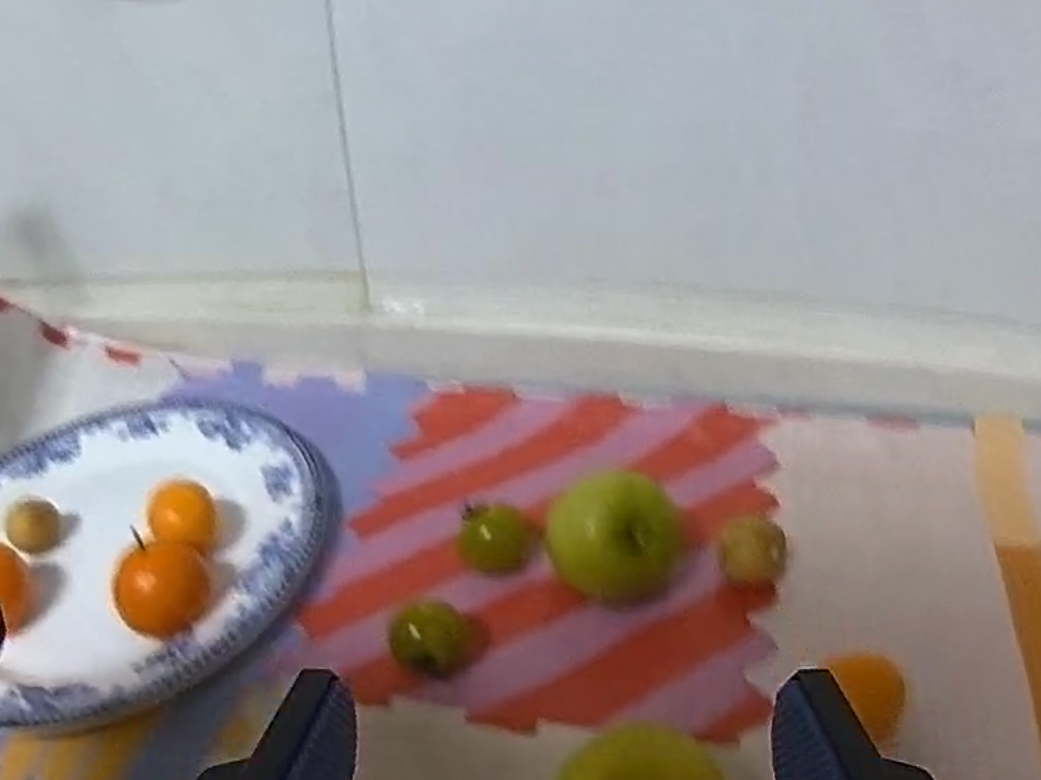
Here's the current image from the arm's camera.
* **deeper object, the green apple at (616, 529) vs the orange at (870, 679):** The green apple
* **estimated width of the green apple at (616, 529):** 5.0 centimeters
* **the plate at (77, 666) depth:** 29.0 centimeters
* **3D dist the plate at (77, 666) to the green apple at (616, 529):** 21.8 centimeters
